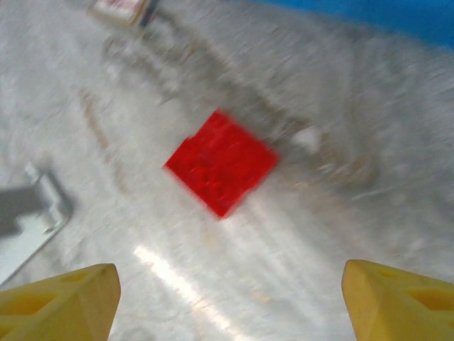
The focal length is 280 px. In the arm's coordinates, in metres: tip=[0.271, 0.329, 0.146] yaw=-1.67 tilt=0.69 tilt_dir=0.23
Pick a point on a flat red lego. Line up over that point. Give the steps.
Flat red lego: at (221, 162)
Where the gripper would land: (273, 248)
Offset right in the picture ≈ -0.034 m
Offset up in the picture ≈ 0.065 m
Picture right, in the arm's axes = (cos(yaw), sin(yaw)) = (cos(-1.67), sin(-1.67)) = (-0.099, -0.995)
Picture up, in the arm's axes = (-sin(yaw), cos(yaw)) = (0.995, -0.099)
Move = offset right × picture right + offset up × picture up = -0.034 × (-0.099, -0.995) + 0.065 × (0.995, -0.099) = (0.068, 0.027) m
New position = tip + move = (0.271, 0.329) + (0.068, 0.027) = (0.339, 0.356) m
Length of the move = √(0.068² + 0.027²) = 0.073 m
Lined up before the move (within 0.02 m)? 0.073 ≥ 0.02, so no
